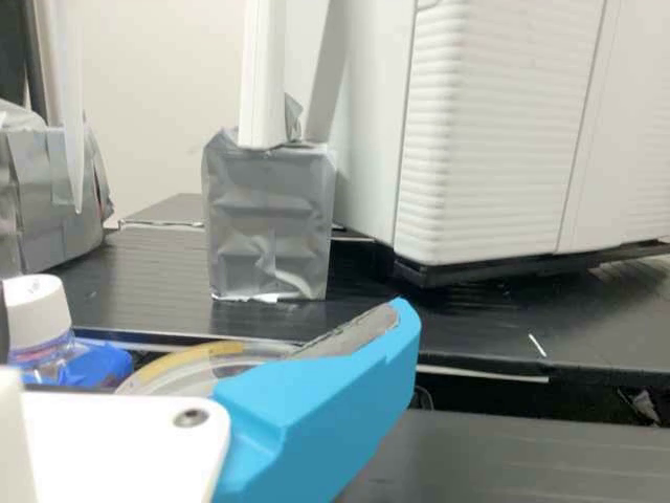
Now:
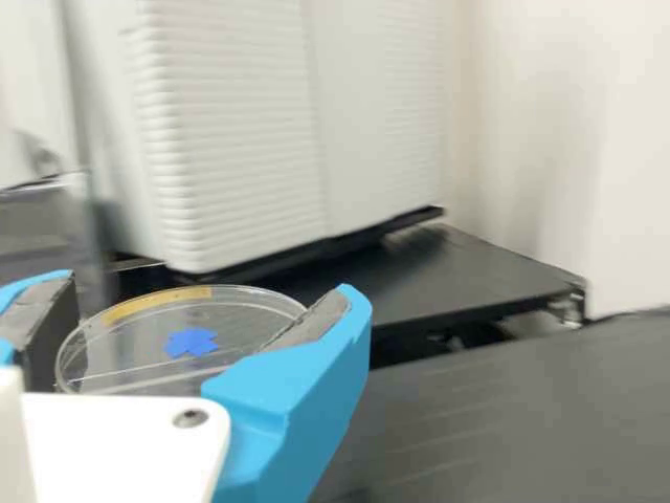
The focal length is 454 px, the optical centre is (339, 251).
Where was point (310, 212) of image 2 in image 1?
[545, 223]
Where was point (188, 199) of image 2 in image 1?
[438, 188]
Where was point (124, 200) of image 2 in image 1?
[352, 177]
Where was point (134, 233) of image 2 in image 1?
[353, 209]
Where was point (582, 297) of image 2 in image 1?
out of view
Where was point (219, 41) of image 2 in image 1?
[515, 25]
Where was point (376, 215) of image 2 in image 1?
[607, 239]
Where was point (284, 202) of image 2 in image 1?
[524, 208]
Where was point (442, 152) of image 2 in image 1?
out of view
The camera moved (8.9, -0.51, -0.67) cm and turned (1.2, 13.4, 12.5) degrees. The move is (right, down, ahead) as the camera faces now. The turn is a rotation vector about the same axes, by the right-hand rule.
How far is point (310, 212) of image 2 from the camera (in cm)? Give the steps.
Match in image 1: (545, 223)
Lens distortion: small
Corrected for the turn = (545, 223) rotated by (-1.2, -13.4, -12.5) degrees = (419, 204)
Parallax in x = 419 - 310 = 109 px
Pixels from centre = 419 - 339 = 80 px
Depth = (focal length · move right - pixels from centre · move ahead) / parallax = (454 · 8.9 - 80 · (-0.67)) / 109 = (4040.6 - (-53.6)) / 109 = 4094.2 / 109 = 37.6 cm
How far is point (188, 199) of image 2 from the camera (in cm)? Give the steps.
Match in image 1: (438, 188)
Lens distortion: small
Corrected for the turn = (438, 188) rotated by (-1.2, -13.4, -12.5) degrees = (316, 191)
Parallax in x = 316 - 188 = 128 px
Pixels from centre = 316 - 339 = -23 px
Depth = (focal length · move right - pixels from centre · move ahead) / parallax = (454 · 8.9 - (-23) · (-0.67)) / 128 = (4040.6 - 15.41) / 128 = 4025.19 / 128 = 31.4 cm
